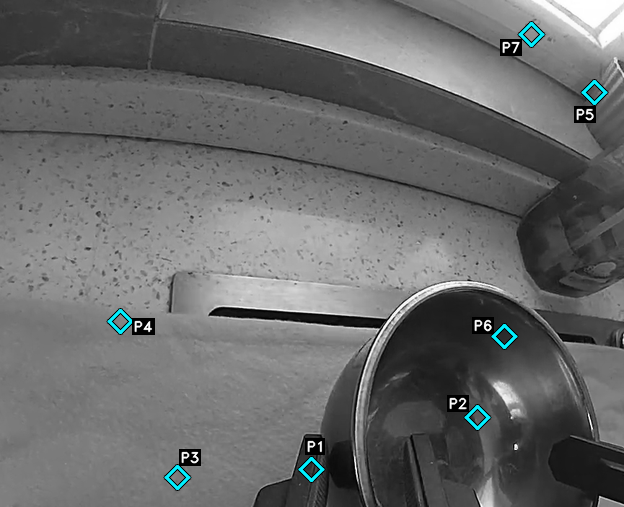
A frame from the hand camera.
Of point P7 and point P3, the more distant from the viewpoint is point P7.
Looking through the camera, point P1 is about 0.10 meters away.
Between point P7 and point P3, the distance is 0.43 meters.
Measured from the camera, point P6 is 0.15 meters away.
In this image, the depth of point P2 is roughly 0.16 meters.
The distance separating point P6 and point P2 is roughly 0.04 meters.
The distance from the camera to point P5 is 0.35 meters.
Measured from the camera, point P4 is 0.18 meters away.
